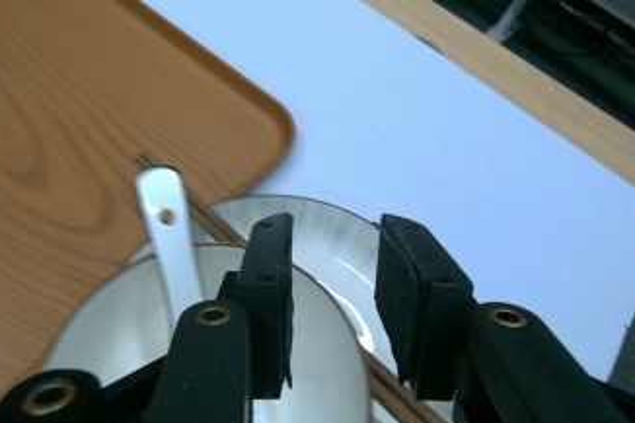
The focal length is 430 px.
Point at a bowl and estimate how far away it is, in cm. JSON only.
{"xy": [110, 342], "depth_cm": 16.1}
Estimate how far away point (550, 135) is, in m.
0.343
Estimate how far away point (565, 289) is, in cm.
27.6
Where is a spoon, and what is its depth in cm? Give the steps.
Position in the image: (164, 234)
Edge pixels: (154, 253), (194, 244)
Span in the image = √((194 − 154)² + (253 − 244)²) = 41 px
True span ≈ 1.5 cm
Distance = focal length × true span / span in the image = 430 × 1.5 / 41 = 15.7 cm
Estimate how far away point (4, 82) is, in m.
0.277
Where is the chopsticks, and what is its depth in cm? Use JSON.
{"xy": [209, 221], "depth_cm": 21.9}
